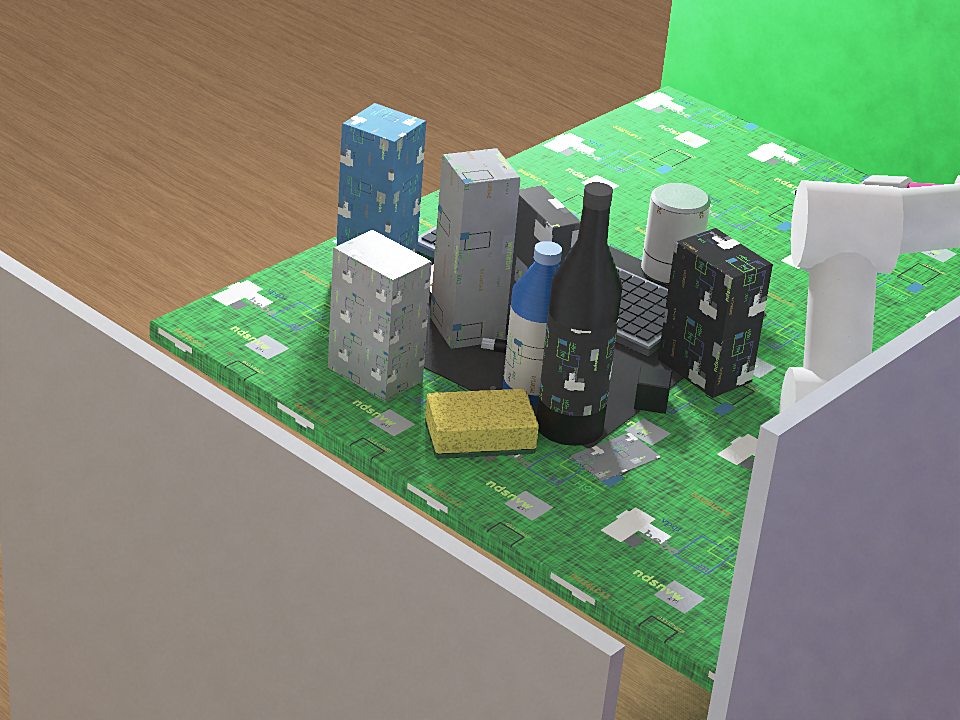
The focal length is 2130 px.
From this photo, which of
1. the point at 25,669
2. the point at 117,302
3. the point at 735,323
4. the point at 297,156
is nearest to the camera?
the point at 735,323

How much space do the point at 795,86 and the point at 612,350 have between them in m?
0.819

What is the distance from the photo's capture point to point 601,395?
2.322m

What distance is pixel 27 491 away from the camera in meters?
2.389

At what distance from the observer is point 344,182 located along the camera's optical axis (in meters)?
2.545

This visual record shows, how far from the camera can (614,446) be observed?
2.351 m

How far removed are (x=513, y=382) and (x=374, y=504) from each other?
474 millimetres

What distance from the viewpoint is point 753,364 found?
246.2cm

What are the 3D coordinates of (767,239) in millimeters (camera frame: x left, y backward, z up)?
(-373, -2766, 156)

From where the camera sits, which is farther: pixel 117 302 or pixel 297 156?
pixel 297 156

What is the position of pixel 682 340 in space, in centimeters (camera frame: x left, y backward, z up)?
(-23.3, -245.6, 2.2)

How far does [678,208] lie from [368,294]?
45.3cm

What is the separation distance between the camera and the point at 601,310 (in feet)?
7.387

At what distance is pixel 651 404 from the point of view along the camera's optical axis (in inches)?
94.67

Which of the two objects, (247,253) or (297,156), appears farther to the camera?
(297,156)

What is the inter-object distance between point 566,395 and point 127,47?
2744mm

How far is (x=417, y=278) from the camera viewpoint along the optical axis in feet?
7.662
